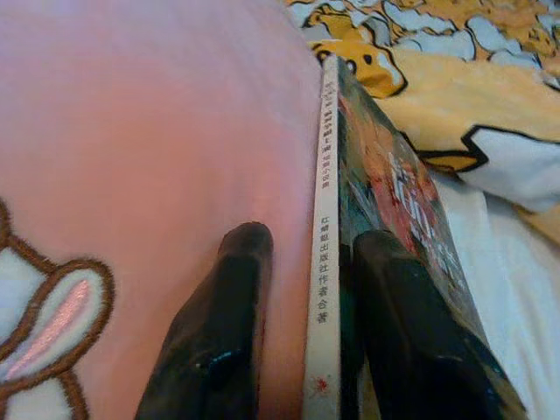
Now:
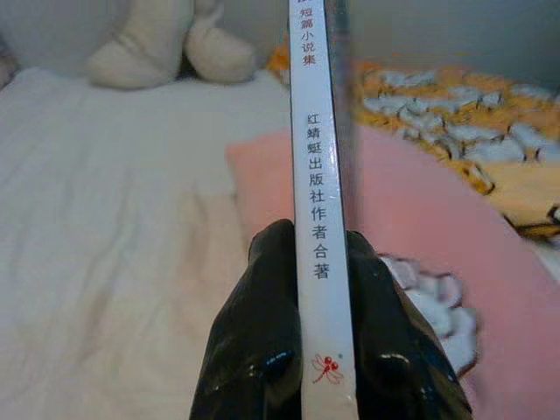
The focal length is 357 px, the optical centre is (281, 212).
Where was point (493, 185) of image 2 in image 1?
[405, 83]
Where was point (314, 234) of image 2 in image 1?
moved
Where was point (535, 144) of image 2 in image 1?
[491, 46]
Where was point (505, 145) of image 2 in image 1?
[453, 41]
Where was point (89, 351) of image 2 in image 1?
out of view
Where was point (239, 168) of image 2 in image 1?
out of view
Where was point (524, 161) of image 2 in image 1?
[469, 64]
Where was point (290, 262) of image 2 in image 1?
on the gripper
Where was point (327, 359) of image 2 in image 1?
moved
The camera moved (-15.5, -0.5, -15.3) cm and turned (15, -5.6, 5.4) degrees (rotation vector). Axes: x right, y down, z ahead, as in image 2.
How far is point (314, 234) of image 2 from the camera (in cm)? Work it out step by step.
Match in image 1: it moved, so can't triangulate
Estimated depth ≈ 7.1 cm
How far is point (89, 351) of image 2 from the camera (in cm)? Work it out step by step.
Match in image 1: out of view, so can't triangulate
Estimated depth ≈ 30.6 cm
